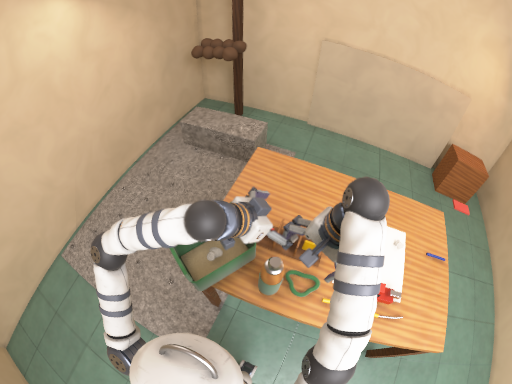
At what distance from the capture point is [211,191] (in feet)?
7.04

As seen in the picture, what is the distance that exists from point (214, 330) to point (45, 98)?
2.14 metres

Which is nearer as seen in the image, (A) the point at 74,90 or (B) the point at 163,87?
(A) the point at 74,90

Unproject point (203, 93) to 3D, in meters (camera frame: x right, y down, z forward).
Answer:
(-0.802, -1.504, 3.237)

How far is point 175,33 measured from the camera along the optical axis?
2.14 m

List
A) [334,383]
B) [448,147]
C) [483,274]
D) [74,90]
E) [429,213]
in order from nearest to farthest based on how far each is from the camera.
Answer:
1. [334,383]
2. [429,213]
3. [74,90]
4. [483,274]
5. [448,147]

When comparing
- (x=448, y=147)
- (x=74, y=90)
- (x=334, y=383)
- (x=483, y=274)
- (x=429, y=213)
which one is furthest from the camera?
(x=448, y=147)

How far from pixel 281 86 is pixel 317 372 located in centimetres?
294.5

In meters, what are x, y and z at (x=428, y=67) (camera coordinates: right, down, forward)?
(1.844, -1.331, 1.718)

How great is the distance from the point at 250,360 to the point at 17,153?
88.35 inches

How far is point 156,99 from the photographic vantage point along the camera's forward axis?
2368 millimetres

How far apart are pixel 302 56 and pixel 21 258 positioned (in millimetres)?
3519

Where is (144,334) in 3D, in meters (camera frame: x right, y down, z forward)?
(-0.807, 1.031, 1.309)

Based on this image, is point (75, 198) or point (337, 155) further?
point (337, 155)

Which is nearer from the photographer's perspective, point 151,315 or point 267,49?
point 151,315

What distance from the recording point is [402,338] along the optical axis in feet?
2.37

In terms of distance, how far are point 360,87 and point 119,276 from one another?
272.3cm

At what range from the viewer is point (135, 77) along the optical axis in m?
1.94

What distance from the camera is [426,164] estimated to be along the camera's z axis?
2.50 metres

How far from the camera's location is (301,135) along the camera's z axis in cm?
274.9

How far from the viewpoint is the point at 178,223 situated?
355mm

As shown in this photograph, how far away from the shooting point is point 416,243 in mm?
1021

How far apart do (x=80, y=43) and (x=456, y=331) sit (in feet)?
13.22
